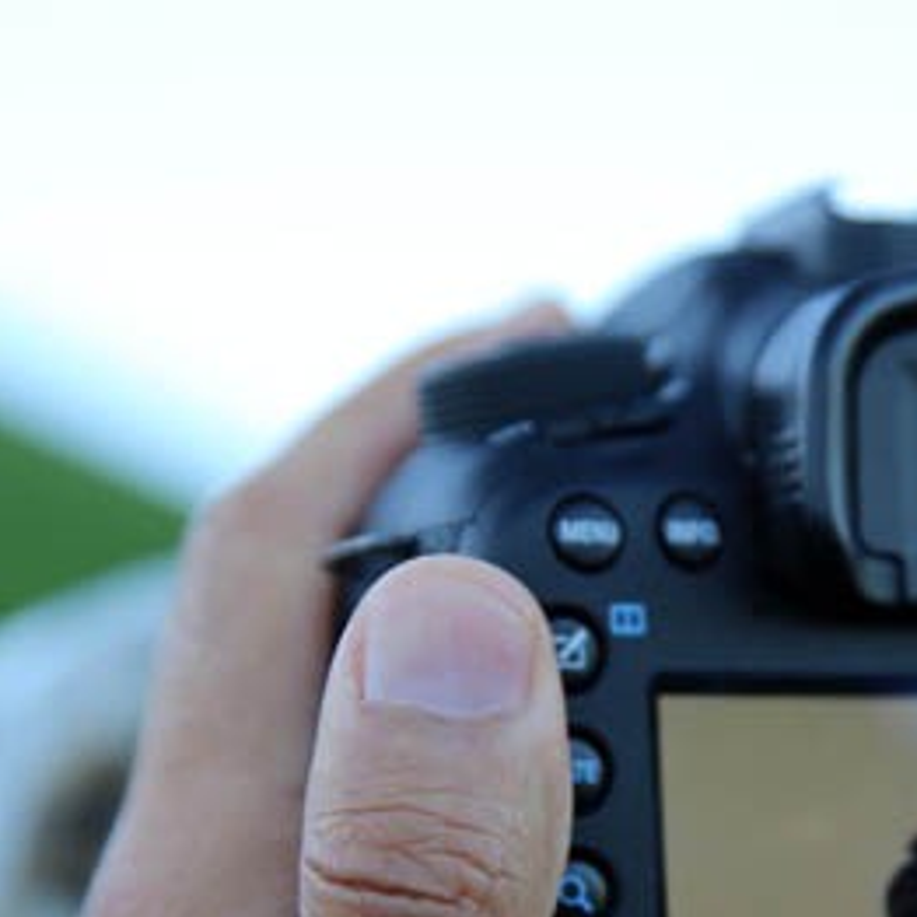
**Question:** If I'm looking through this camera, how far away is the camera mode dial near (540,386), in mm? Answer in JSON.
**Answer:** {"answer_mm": 360}

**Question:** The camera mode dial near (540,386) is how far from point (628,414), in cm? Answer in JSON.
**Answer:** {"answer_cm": 1.0}

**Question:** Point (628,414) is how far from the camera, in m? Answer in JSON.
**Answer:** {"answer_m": 0.364}

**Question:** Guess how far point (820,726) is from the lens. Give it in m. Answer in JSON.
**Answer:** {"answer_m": 0.366}

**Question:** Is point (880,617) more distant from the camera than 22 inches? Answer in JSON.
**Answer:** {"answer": false}

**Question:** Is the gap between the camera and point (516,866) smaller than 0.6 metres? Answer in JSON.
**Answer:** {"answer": true}

